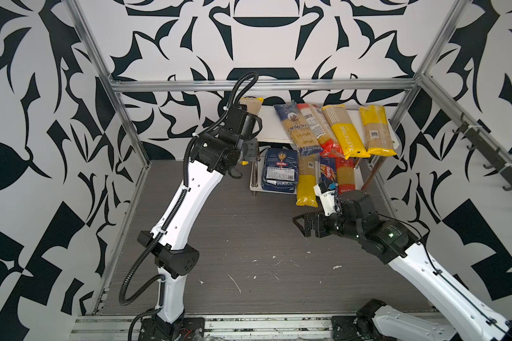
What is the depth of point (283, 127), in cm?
86.7
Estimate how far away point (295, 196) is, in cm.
100.3
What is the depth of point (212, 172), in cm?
47.2
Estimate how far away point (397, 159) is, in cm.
108.5
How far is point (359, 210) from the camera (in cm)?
52.5
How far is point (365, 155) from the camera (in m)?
0.754
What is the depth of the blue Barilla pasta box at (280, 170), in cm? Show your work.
Edge pixels: (262, 168), (299, 171)
Actual size: about 15.3 cm
Size in pixels = sqrt((299 - 262)^2 + (171 - 168)^2) = 37 px
Focal length: about 240 px
Distance from the camera = focal length * actual size / size in pixels = 240 * 15.3 / 37 = 99.2 cm
